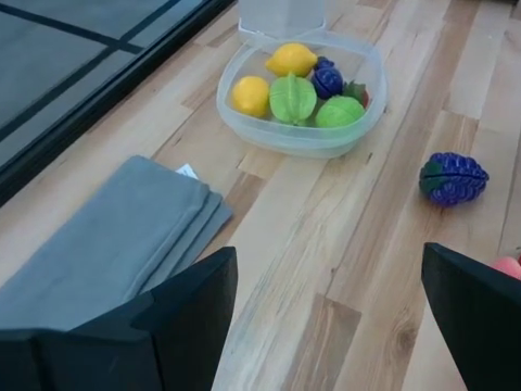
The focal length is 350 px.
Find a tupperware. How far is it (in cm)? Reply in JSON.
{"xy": [297, 92], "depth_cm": 36.5}
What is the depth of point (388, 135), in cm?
38.7
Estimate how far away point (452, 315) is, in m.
0.09
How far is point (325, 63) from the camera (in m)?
0.40
